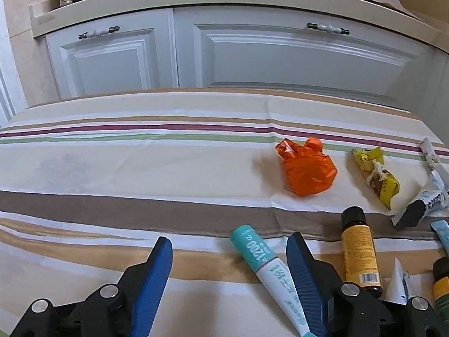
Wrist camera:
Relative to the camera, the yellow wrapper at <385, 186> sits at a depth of 19.7 cm.
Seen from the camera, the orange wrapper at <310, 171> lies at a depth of 19.4 cm.
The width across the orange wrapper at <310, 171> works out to 3.9 cm.
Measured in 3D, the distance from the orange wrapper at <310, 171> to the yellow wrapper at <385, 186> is 7.9 cm.
